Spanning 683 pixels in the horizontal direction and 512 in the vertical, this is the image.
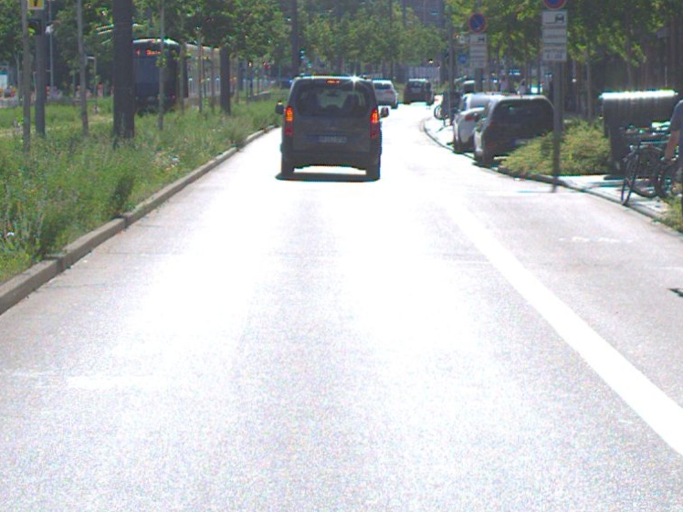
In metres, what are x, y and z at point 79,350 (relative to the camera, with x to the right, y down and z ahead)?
(-1.53, 0.55, 18.30)

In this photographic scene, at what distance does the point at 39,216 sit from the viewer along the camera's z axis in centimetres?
2637

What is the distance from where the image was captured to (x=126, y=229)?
102 feet

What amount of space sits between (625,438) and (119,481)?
285 centimetres

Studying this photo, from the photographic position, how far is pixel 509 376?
1719 centimetres

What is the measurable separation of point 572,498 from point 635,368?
6.04m

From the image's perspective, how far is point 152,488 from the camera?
12.1 metres

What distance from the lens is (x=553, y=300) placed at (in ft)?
77.5

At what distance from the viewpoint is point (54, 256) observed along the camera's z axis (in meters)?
25.1

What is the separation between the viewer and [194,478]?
12487 millimetres

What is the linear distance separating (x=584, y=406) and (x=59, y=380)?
2792 mm

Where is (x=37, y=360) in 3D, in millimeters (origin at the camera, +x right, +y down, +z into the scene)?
(-1708, 580, 17651)

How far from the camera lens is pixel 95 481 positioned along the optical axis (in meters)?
12.3

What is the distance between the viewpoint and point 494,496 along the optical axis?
12073 mm

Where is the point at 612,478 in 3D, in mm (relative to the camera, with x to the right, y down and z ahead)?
(1095, 893, 12679)

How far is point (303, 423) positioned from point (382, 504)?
2839mm
